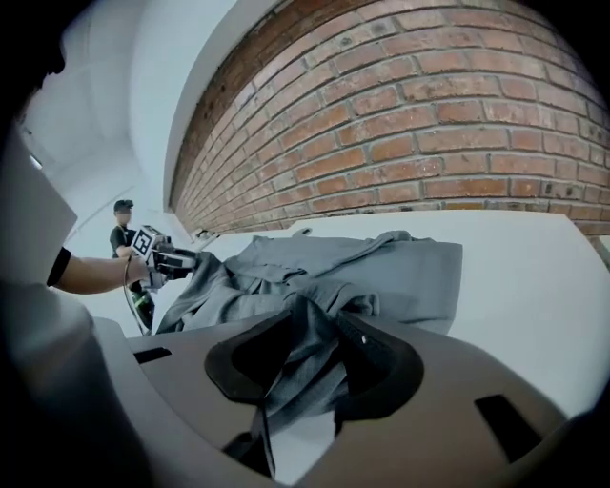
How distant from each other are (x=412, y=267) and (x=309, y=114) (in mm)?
435

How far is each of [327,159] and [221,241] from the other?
2.646 ft

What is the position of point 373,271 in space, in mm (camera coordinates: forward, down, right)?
(188, 39, 82)

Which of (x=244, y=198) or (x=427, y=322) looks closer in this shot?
(x=427, y=322)

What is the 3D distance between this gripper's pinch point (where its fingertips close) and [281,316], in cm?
2.3

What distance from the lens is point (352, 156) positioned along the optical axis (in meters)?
0.34

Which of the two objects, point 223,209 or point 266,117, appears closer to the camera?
point 266,117

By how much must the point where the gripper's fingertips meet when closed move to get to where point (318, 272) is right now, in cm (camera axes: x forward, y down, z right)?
(11.5, -0.8, 1.6)

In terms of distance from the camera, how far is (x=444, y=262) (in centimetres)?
14.0

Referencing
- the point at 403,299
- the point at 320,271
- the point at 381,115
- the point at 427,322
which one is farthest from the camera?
the point at 381,115

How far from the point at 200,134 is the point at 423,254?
101.4cm

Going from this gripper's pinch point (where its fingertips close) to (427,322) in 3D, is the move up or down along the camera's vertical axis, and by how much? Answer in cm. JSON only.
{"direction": "down", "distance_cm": 2.9}

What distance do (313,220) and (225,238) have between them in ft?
2.22

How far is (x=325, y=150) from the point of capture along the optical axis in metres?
0.36

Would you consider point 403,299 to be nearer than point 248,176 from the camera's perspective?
Yes

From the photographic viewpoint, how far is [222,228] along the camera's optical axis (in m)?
1.03

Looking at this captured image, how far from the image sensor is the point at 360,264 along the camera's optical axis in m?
0.21

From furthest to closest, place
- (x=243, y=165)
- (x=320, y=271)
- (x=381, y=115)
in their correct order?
(x=243, y=165) > (x=381, y=115) > (x=320, y=271)

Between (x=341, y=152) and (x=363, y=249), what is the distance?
11.42 inches

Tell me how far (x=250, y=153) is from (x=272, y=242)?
15.50 inches

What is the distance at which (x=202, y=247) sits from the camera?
1.04 meters

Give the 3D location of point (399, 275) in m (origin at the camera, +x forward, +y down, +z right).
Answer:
(0.162, 0.041, 0.108)

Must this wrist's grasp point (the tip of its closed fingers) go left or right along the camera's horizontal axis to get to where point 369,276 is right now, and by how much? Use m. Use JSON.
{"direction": "right", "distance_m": 0.082}

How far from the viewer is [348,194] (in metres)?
0.42

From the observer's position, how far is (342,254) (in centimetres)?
22.7

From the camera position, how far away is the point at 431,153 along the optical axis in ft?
0.80

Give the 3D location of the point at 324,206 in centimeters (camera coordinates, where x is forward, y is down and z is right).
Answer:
(48.6, -12.7, 3.9)
